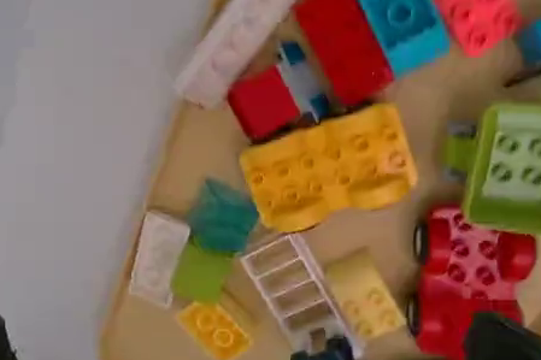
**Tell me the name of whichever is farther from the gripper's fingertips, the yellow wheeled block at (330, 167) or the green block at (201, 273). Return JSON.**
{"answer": "green block"}

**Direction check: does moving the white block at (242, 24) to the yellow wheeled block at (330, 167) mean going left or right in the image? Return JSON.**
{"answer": "right"}

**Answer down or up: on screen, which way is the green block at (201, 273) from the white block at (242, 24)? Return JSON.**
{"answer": "down"}

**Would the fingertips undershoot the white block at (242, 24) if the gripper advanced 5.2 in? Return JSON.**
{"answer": true}

